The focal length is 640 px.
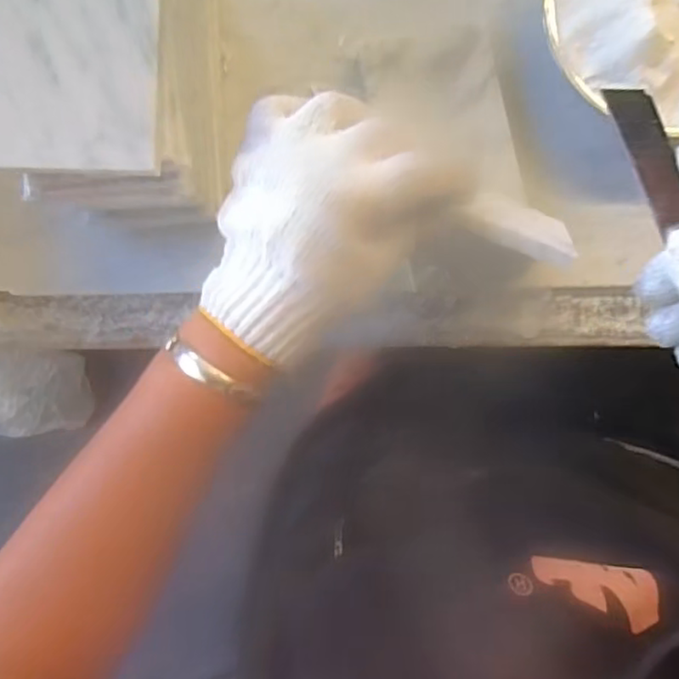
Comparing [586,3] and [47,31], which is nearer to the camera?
[47,31]

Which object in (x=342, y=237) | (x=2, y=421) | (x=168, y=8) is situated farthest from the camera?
(x=2, y=421)

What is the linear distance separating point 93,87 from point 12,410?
1.000 meters

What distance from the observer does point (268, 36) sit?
0.404 meters

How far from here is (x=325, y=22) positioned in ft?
1.321

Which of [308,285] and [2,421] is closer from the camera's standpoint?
[308,285]

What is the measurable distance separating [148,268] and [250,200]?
0.145 metres

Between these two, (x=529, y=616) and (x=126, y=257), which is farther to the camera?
(x=126, y=257)

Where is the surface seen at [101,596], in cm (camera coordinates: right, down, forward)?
(-11.2, 12.1, 30.3)

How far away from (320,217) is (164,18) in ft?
0.392

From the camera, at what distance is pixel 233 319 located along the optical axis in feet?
0.966

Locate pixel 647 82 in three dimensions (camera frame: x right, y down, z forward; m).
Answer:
(0.169, -0.140, 0.344)

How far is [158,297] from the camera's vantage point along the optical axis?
0.415 meters

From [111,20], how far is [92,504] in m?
0.217

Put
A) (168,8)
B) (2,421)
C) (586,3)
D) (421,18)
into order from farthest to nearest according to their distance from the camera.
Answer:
(2,421) → (421,18) → (586,3) → (168,8)

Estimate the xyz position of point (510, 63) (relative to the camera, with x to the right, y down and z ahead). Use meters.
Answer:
(0.101, -0.162, 0.375)

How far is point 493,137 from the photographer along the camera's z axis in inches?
14.78

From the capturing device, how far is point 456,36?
0.383m

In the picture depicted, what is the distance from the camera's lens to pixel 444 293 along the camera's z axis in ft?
1.320

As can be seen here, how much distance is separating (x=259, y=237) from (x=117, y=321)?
17.9cm

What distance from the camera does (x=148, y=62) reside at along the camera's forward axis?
0.931ft

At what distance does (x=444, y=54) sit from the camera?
384 millimetres

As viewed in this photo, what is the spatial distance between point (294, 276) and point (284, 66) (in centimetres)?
18.6
